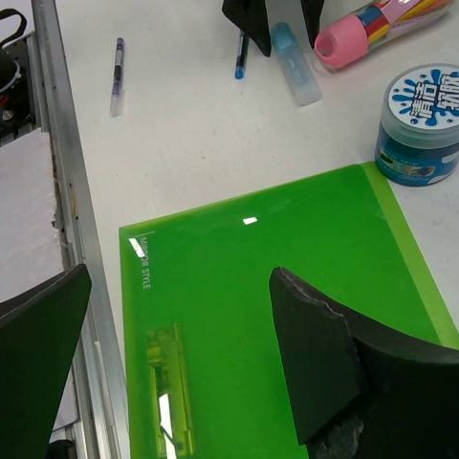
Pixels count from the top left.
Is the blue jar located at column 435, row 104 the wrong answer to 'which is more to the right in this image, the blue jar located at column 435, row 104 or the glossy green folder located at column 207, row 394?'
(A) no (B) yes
A
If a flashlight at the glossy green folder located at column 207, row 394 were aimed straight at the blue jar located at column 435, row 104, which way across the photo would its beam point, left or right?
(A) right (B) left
A
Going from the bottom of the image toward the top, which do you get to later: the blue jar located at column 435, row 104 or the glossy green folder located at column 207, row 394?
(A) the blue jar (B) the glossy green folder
A
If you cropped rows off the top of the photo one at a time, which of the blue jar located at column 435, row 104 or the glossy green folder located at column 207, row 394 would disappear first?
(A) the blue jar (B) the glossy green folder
A
